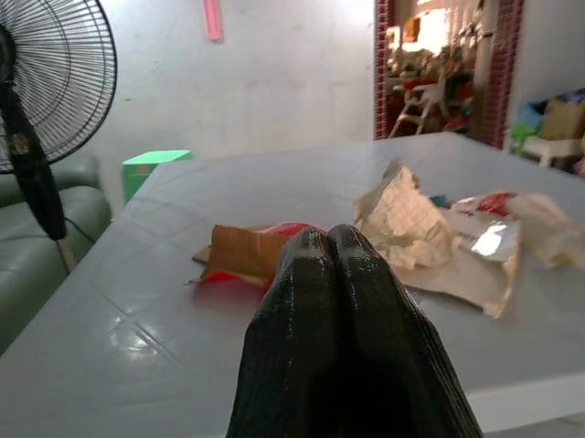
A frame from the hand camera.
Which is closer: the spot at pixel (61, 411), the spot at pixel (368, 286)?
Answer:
the spot at pixel (368, 286)
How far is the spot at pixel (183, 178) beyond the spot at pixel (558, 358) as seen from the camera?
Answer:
53.5 centimetres
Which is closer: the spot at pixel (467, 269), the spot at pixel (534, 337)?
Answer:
the spot at pixel (534, 337)
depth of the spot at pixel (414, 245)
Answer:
36.1 centimetres
